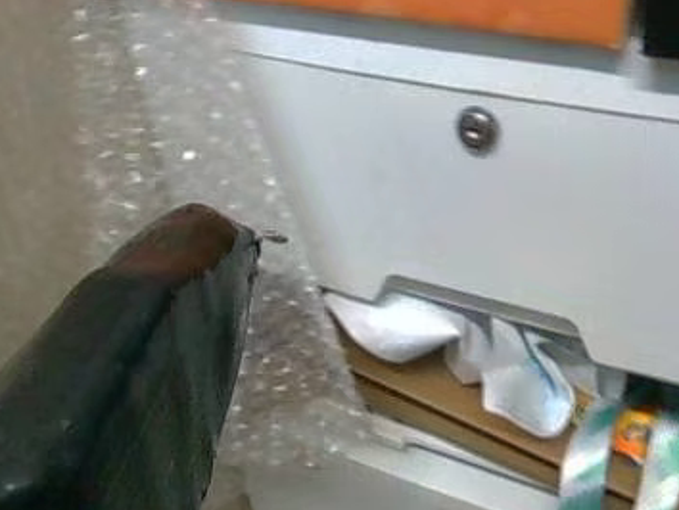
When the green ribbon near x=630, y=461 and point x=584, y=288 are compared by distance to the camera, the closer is point x=584, y=288.
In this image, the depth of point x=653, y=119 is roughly thirty centimetres.
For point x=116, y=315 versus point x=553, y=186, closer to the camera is point x=116, y=315.
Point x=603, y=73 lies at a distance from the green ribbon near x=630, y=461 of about twenty-four centimetres.
